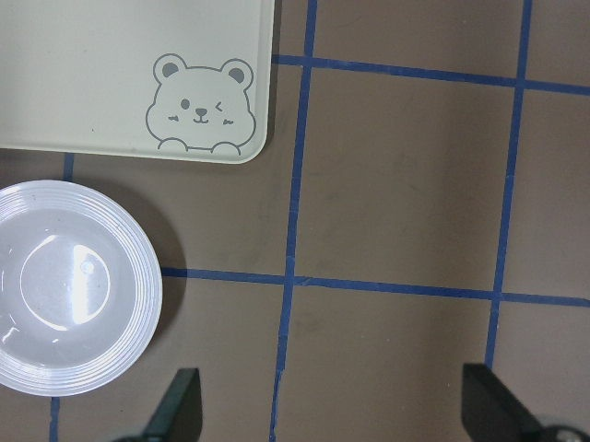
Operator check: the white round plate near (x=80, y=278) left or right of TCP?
Left.

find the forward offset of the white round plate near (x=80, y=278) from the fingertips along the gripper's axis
11.7 inches.

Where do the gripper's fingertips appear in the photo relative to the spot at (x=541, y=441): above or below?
Above.

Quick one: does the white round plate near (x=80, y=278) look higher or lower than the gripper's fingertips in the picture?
Higher.

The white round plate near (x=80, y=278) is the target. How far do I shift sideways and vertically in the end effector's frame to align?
Left by 9.6 inches / down by 1.5 inches.

